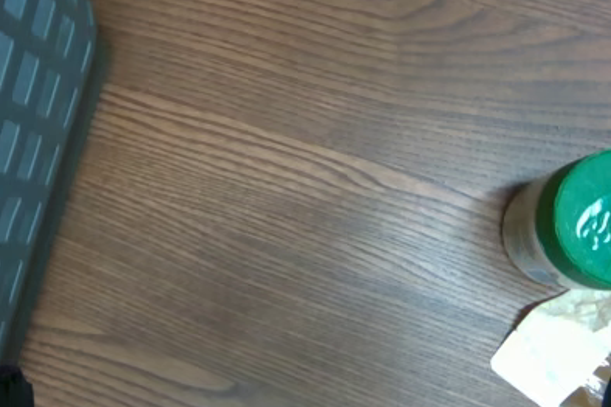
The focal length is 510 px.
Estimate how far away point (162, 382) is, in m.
0.326
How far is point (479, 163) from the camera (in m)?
0.319
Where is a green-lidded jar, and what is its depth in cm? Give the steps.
Position in the image: (602, 229)
Endpoints: (604, 151), (604, 288)
Span in the image = 288 - 151 = 137 px
True span ≈ 6.2 cm
Distance = focal length * true span / span in the image = 510 * 6.2 / 137 = 23.1 cm
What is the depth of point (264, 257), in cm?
32.8
